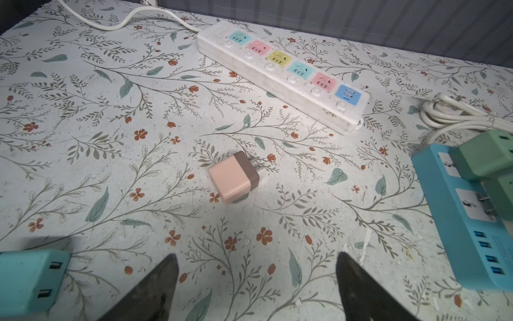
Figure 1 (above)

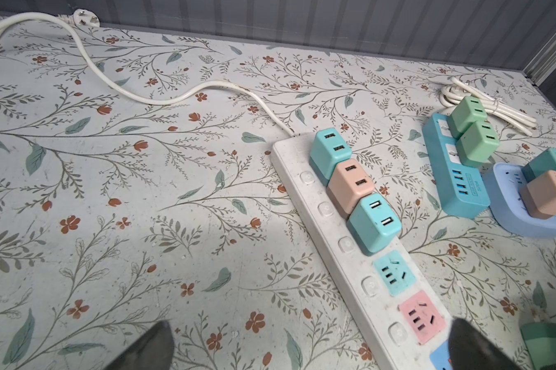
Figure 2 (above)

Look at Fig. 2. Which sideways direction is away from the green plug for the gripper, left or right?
left
